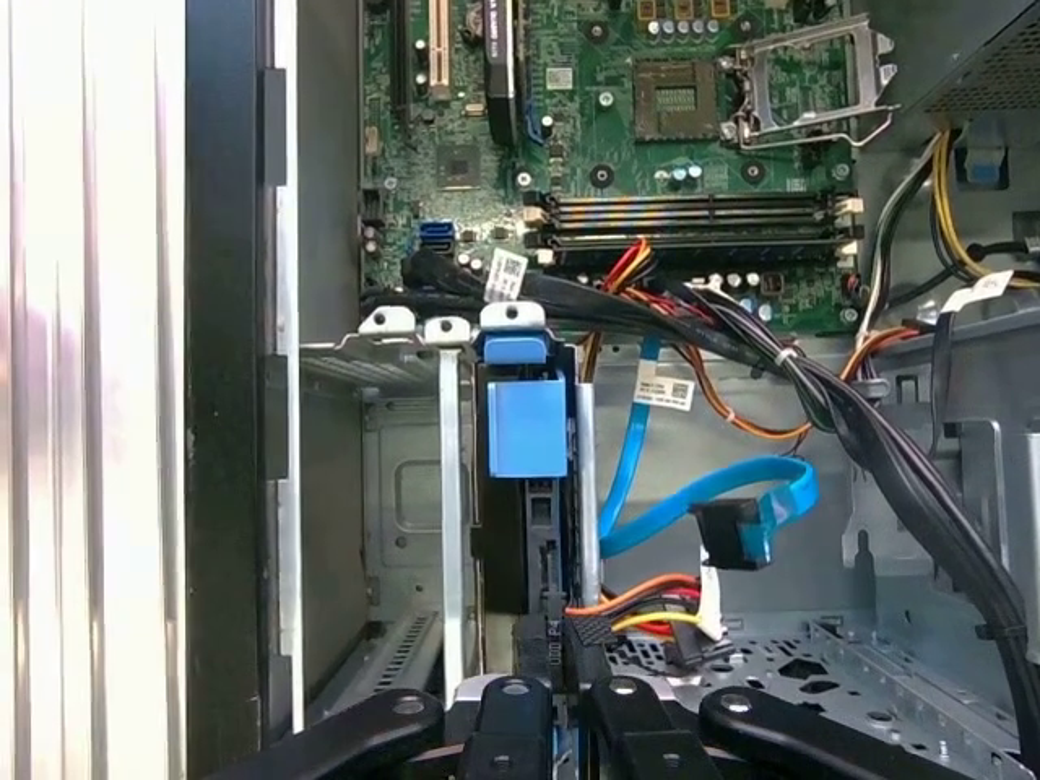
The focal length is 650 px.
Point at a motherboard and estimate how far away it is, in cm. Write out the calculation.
Position in the image: (550, 130)
Edges: (364, 167), (853, 167)
Apparent size = 853 − 364 = 489 px
Actual size ≈ 24.3 cm
Distance = focal length × actual size ÷ apparent size = 650 × 24.3 ÷ 489 = 32.3 cm
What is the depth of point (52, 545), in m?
0.34
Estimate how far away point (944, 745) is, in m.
0.20
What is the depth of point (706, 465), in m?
0.33
